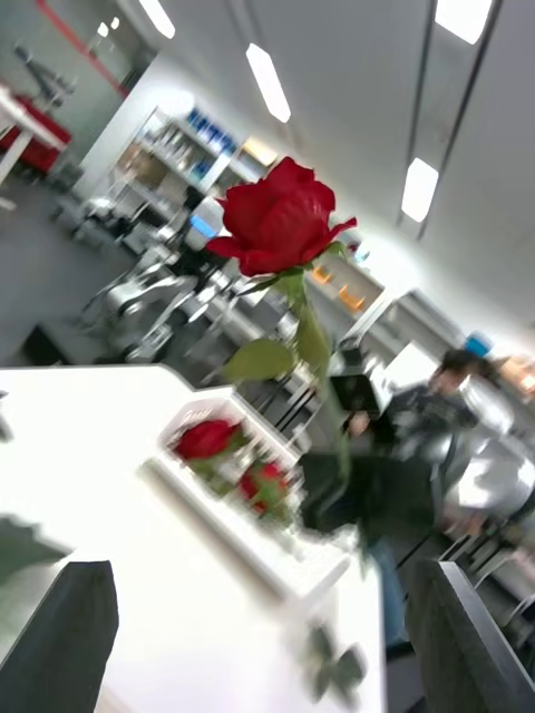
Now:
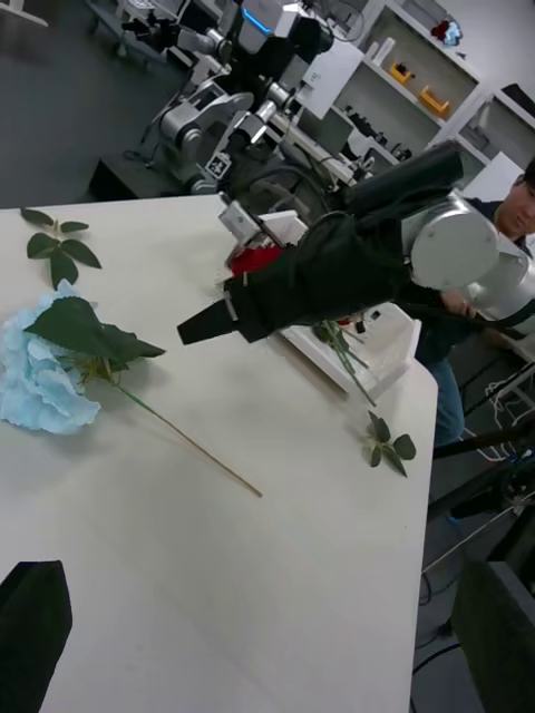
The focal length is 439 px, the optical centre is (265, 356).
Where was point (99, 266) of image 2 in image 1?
[12, 437]
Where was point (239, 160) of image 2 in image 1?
[176, 335]
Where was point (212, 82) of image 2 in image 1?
[158, 268]
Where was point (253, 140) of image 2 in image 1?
[191, 319]
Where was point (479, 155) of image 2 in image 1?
[391, 344]
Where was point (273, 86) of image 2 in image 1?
[214, 276]
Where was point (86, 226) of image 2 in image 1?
[5, 394]
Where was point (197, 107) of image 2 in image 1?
[142, 286]
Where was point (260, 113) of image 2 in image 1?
[199, 297]
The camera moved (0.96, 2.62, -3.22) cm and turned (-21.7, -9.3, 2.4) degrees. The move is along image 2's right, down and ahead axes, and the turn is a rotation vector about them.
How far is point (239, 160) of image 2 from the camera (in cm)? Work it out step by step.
In image 1: (176, 335)
Lens distortion: small
Corrected for the turn = (176, 335) rotated by (21.7, 9.3, -2.4) degrees = (240, 161)
Parallax in x = 240 - 239 = 1 px, too small to triangulate
Depth ≈ 202.2 cm
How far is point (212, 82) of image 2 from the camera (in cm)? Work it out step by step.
In image 1: (158, 268)
Lens distortion: small
Corrected for the turn = (158, 268) rotated by (21.7, 9.3, -2.4) degrees = (213, 80)
Parallax in y = 80 - 82 = -2 px, too small to triangulate
Depth ≈ 203.9 cm
